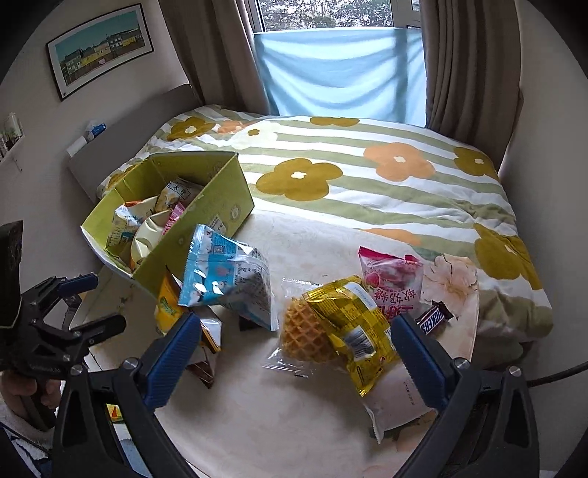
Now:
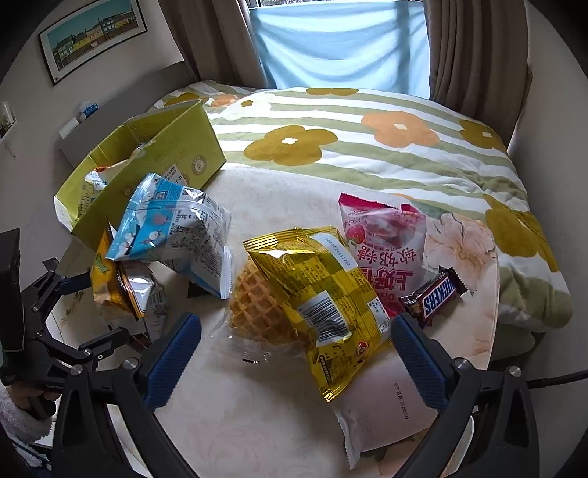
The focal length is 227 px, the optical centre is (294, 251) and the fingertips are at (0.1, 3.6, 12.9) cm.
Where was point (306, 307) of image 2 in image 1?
[347, 336]
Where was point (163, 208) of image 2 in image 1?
[224, 261]
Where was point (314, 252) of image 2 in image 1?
[349, 298]
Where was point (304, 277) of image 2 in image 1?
[345, 317]
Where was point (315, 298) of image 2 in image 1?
[353, 330]
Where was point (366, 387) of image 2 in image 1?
[385, 386]
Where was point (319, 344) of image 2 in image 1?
[356, 359]
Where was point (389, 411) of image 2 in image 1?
[401, 401]
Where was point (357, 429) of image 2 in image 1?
[381, 415]
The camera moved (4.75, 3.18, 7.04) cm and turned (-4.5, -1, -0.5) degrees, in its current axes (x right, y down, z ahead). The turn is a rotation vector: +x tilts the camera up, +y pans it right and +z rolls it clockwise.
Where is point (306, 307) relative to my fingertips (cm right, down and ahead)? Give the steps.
Same point in image 1: (347, 336)
Lens distortion: too large to triangulate
Depth ≈ 14.0 cm
Right of the camera = (x − centre x) × depth / focal length = (306 − 294) × 14.0 / 227 = 0.7 cm
Down from the camera = (y − centre y) × depth / focal length = (307 − 251) × 14.0 / 227 = 3.5 cm
Offset = (right, down, depth) − fingertips = (0.7, 3.5, 14.0) − (0.1, 3.6, 12.9) = (0.6, -0.1, 1.1) cm
Would the fingertips close on that exact spot? maybe
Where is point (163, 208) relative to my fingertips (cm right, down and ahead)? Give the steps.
Same point in image 1: (224, 261)
Lens distortion: too large to triangulate
Depth ≈ 18.7 cm
Right of the camera ≈ -12.5 cm
Down from the camera ≈ -4.1 cm
Offset = (right, down, depth) − fingertips = (-12.5, -4.1, 18.7) − (0.1, 3.6, 12.9) = (-12.6, -7.7, 5.8) cm
Would the fingertips close on that exact spot? no
